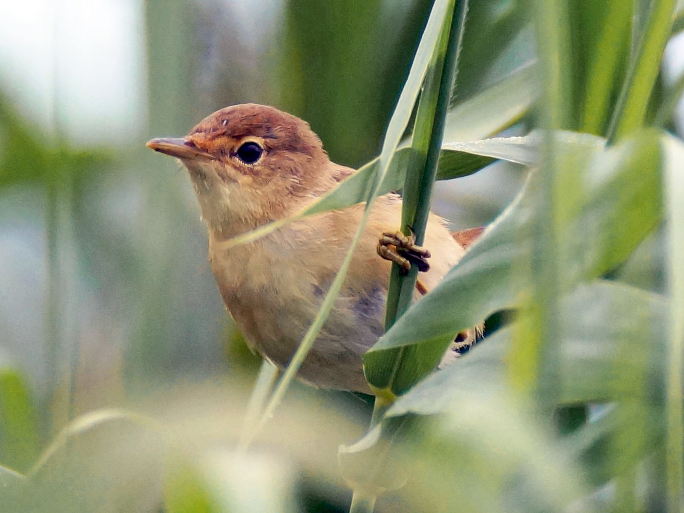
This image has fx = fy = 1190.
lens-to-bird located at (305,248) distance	21.2 cm.
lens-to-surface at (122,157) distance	20.3 cm.
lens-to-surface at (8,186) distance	20.3 cm.
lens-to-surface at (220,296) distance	22.5 cm.
